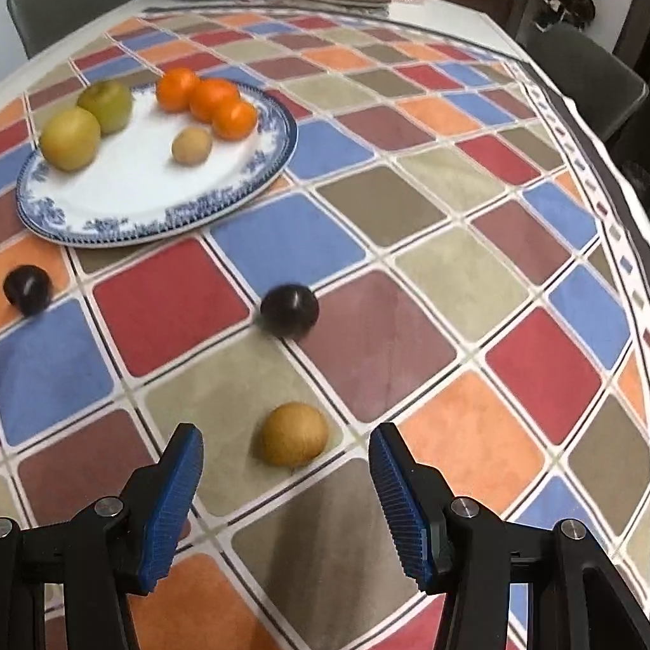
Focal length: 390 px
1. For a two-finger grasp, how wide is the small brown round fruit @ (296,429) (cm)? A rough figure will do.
approx. 3 cm
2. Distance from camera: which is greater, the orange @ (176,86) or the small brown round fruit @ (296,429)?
the orange
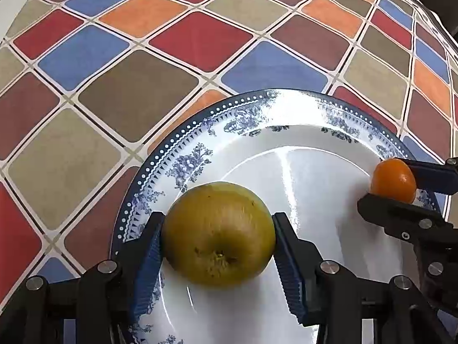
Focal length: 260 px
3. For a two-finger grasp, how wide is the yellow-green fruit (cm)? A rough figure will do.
approx. 4 cm
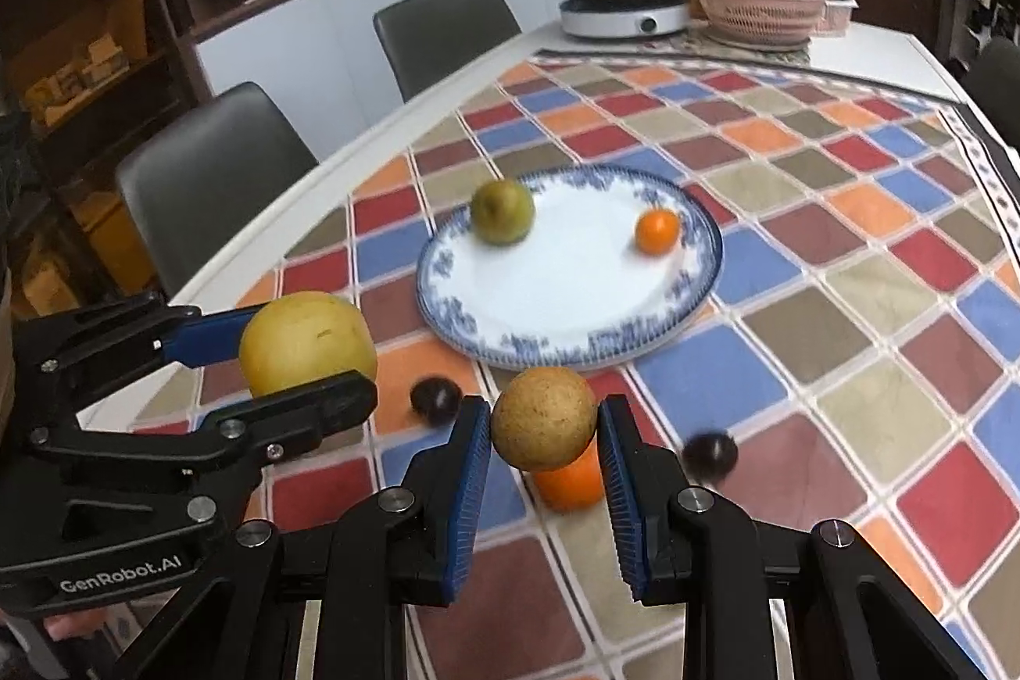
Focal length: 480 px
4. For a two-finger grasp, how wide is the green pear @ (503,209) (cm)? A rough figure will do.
approx. 5 cm
